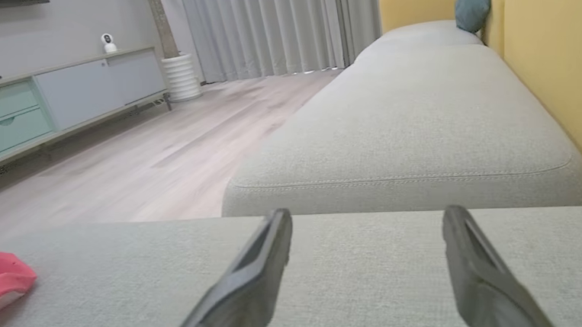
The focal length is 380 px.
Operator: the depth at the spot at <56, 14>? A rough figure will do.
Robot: 282cm
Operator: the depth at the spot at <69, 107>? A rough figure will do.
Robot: 247cm
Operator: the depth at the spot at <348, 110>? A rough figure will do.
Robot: 73cm
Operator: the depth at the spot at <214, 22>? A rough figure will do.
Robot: 397cm
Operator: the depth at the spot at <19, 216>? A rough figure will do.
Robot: 172cm
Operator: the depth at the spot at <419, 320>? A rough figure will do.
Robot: 21cm
